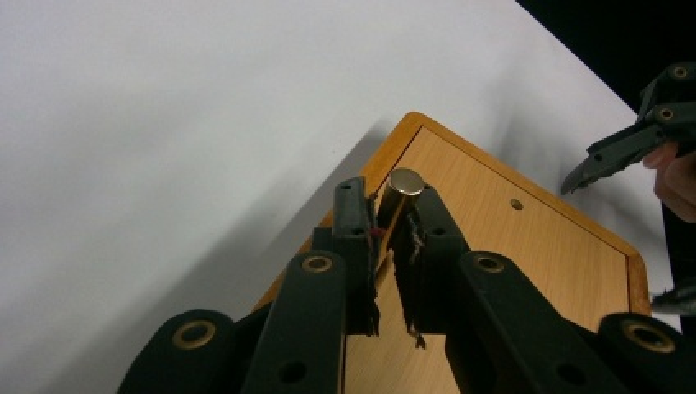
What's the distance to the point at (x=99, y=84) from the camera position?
11.8 cm.
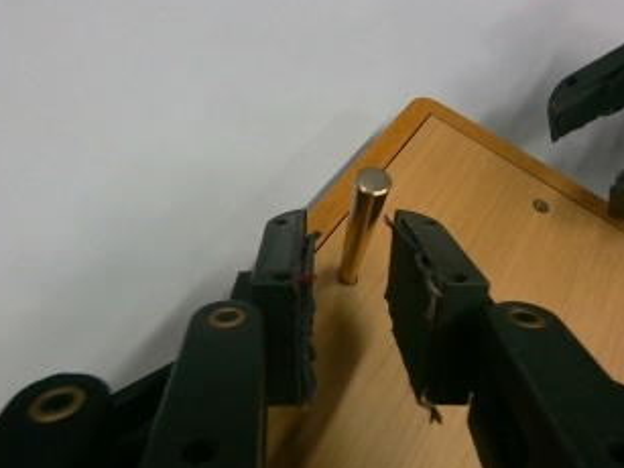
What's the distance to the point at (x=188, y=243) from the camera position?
14.3 cm.
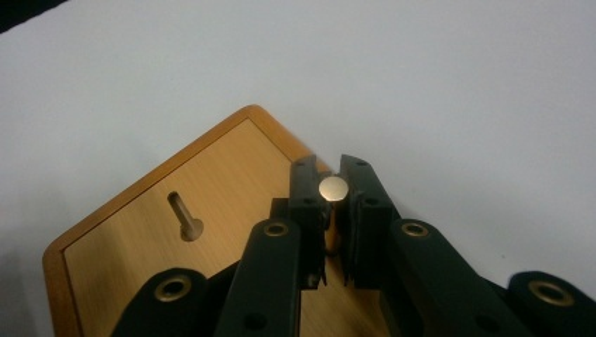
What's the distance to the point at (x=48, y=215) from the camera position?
17.0 cm.
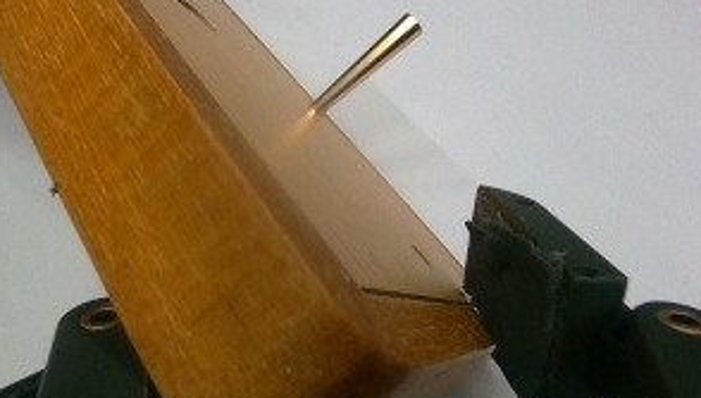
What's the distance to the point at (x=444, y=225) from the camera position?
17.7 cm.
